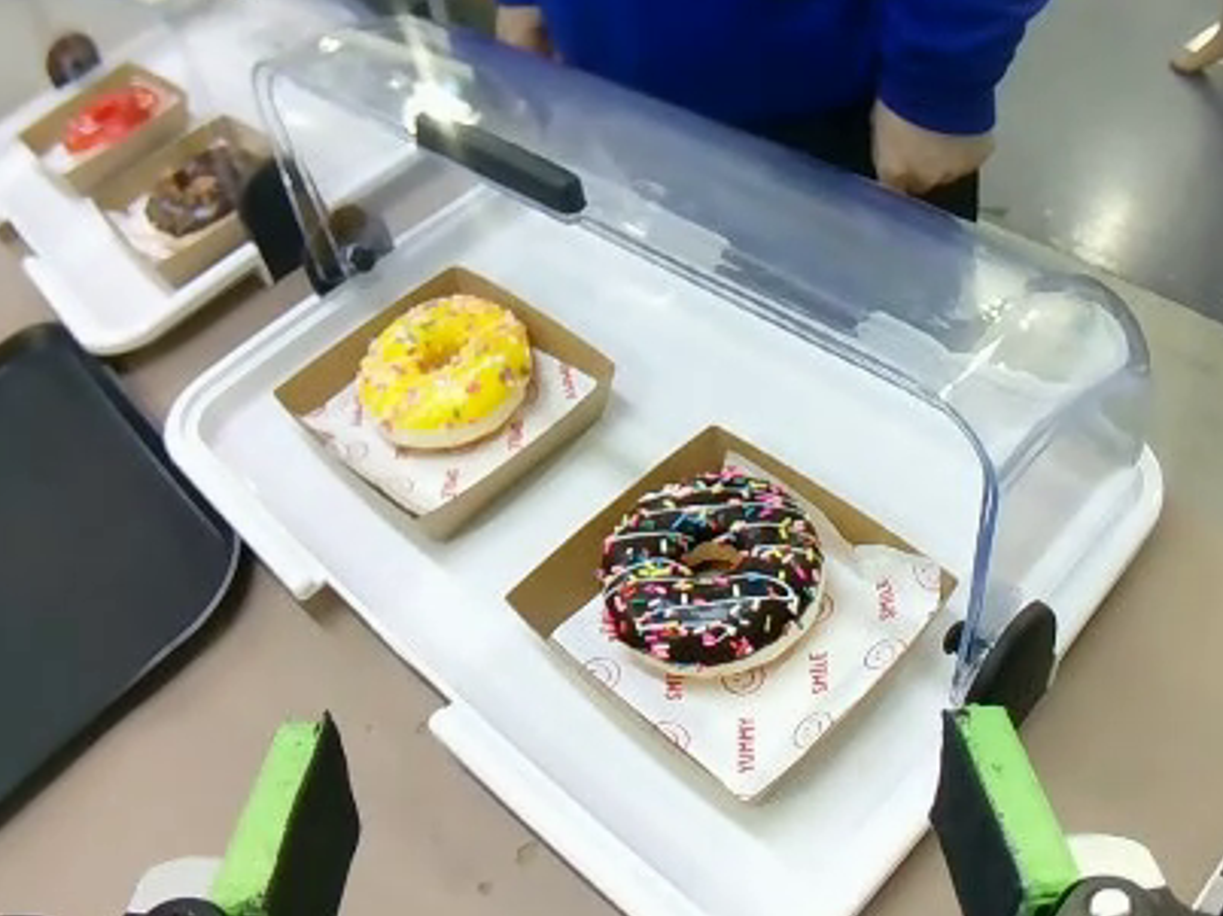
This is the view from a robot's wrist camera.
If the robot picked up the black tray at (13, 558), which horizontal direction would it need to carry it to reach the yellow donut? right
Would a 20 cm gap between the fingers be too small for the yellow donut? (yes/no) No.
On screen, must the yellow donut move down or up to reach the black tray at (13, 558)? down
